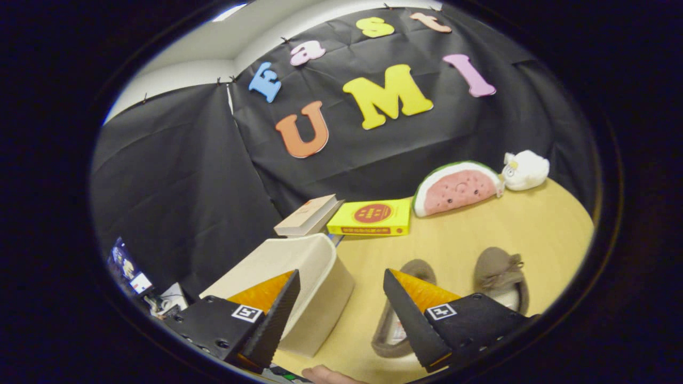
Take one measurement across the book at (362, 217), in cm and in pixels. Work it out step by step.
Actual size ≈ 25.0 cm
Opposite edges: (332, 217), (410, 217)
Apparent size = 410 - 332 = 78 px
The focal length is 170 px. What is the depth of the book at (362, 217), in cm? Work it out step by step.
Depth = focal length × actual size / apparent size = 170 × 25.0 / 78 = 54.5 cm
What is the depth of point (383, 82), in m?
0.622
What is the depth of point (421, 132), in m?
0.672
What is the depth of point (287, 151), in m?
0.925
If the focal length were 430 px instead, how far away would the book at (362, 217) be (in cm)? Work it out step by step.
Depth = focal length × actual size / apparent size = 430 × 25.0 / 78 = 137.8 cm
